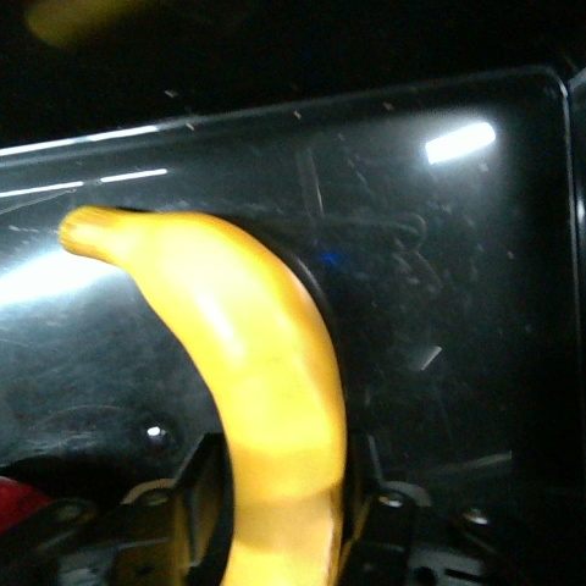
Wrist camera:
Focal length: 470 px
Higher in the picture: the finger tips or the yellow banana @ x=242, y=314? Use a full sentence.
The yellow banana @ x=242, y=314 is higher in the picture.
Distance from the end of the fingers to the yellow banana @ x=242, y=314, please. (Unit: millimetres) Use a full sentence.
The yellow banana @ x=242, y=314 sits 72 mm from the gripper's fingertips.
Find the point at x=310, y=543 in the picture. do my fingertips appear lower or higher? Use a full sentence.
In the picture, the fingertips appear higher than the point at x=310, y=543.
